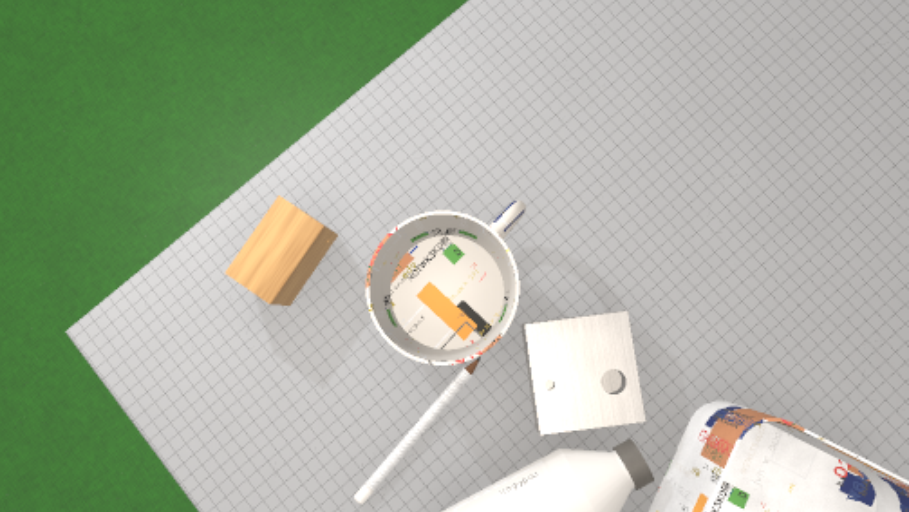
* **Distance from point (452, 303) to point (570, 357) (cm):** 9.2
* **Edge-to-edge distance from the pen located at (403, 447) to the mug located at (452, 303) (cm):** 0.9
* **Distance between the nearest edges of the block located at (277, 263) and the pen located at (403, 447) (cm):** 12.5
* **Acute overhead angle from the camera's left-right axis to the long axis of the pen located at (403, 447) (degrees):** 49
